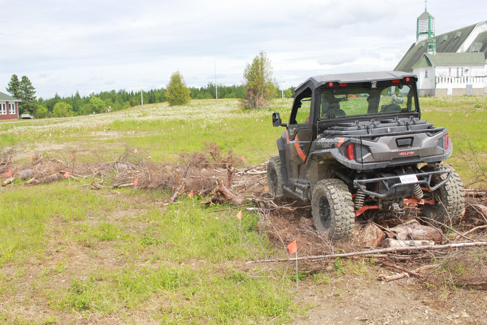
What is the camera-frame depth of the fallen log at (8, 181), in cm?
975.8
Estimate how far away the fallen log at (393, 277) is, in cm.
403.9
